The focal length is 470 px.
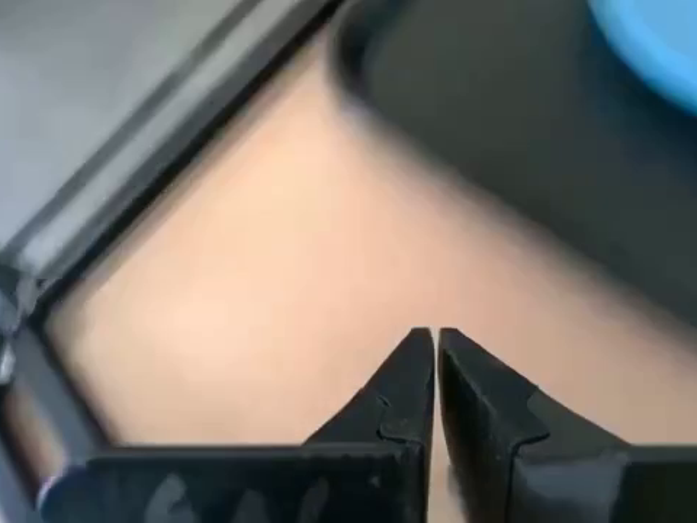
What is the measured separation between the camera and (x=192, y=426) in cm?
27.8

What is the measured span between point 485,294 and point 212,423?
0.170m

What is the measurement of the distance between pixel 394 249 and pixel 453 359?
187mm

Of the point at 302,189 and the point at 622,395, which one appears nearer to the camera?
the point at 622,395

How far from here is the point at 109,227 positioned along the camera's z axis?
333 millimetres

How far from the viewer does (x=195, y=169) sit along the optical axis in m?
0.334

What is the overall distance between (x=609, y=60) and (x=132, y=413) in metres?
0.349

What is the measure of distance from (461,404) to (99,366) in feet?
0.968

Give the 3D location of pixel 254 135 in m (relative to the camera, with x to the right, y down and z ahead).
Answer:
(-0.063, -0.085, 0.326)

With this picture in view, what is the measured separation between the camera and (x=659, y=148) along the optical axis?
23.3 cm

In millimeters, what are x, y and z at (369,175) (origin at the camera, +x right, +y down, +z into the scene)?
(13, -53, 288)

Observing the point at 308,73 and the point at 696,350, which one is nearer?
the point at 696,350

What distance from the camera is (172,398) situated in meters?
0.288

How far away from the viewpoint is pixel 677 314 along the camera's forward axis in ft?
0.685

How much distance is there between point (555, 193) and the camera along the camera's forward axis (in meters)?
0.245

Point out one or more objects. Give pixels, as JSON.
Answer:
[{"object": "table", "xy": [436, 337]}]

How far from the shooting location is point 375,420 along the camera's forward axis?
0.063 m

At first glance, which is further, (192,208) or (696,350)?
(192,208)
